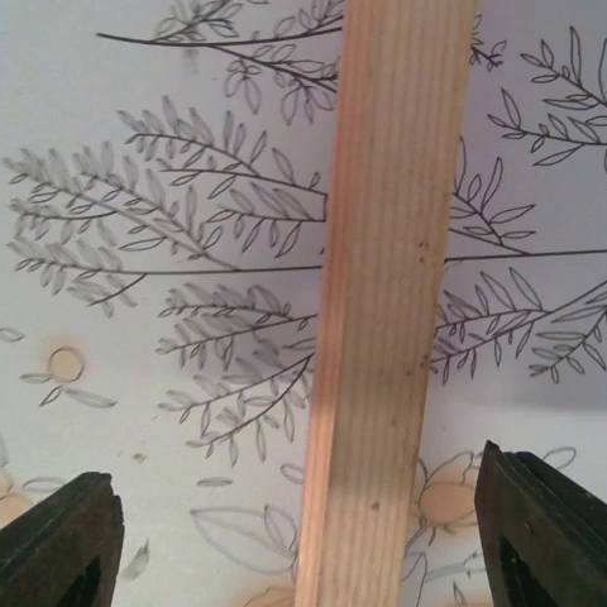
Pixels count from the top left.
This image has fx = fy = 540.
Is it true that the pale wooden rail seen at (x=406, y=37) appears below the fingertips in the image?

no

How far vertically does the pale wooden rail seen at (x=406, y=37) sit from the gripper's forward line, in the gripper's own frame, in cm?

up: 7.4

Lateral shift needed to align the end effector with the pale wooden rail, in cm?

right: 1.8

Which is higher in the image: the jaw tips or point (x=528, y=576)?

the jaw tips

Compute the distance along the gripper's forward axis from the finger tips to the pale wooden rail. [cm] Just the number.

3.2

